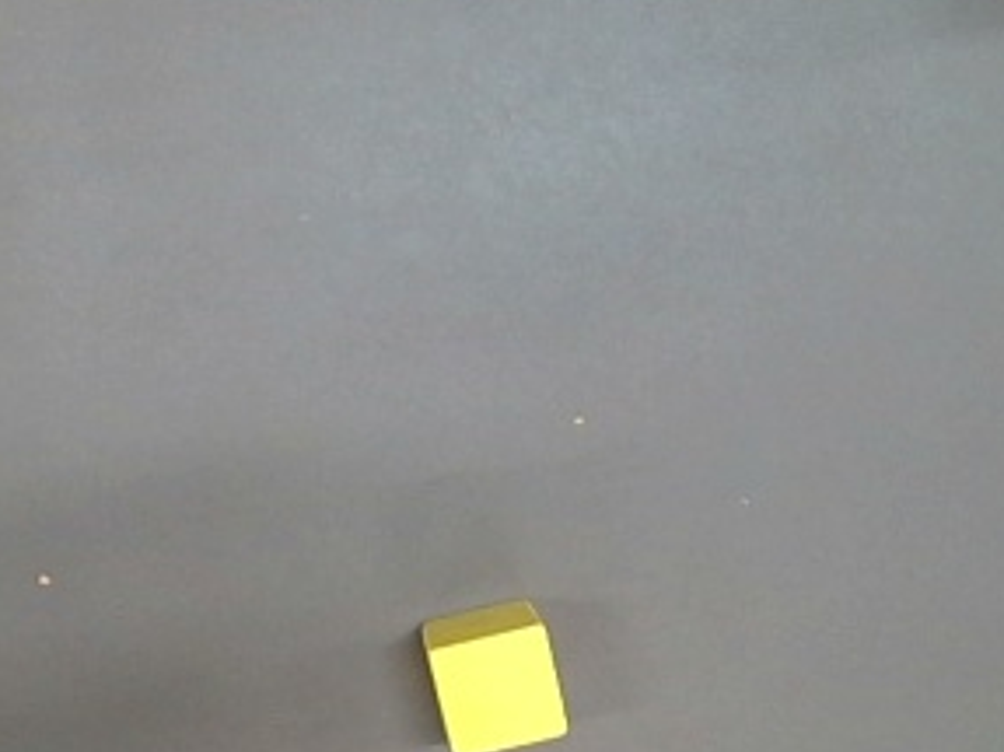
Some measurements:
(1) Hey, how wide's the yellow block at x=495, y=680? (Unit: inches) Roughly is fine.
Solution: roughly 2 in
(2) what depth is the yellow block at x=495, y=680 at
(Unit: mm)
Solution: roughly 557 mm
